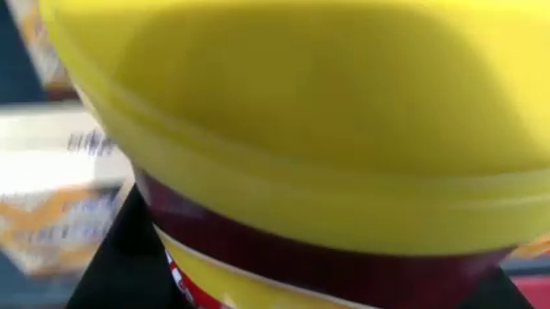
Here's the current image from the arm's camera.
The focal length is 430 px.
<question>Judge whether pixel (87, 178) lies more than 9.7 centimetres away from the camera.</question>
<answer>yes</answer>
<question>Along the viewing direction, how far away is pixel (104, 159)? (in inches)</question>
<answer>about 7.1 inches</answer>
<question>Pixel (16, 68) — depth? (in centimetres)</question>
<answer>about 35.7 centimetres</answer>
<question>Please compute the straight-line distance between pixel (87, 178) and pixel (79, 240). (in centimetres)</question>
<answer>about 6.9 centimetres</answer>
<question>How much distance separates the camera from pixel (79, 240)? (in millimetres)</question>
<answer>about 233 millimetres</answer>
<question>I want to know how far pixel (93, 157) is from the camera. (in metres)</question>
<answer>about 0.178 metres</answer>
